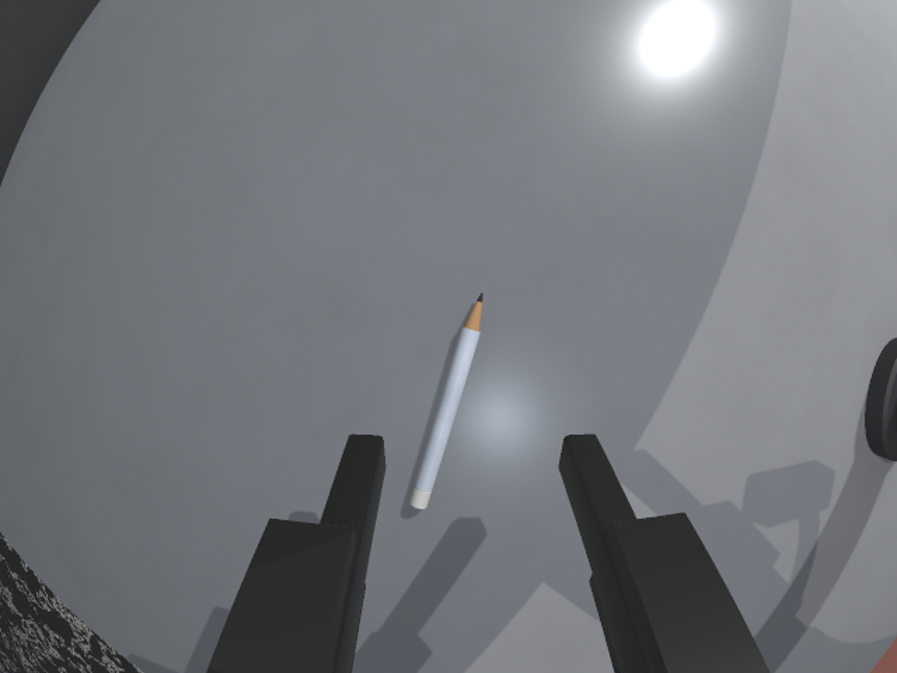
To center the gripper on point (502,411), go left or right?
right
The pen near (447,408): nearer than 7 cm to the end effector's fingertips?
yes
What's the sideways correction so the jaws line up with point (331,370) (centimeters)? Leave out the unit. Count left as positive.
6.3
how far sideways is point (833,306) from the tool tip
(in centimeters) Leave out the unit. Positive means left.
-22.7
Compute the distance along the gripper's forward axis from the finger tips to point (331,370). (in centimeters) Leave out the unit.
4.8
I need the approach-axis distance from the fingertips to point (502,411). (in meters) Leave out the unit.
0.041
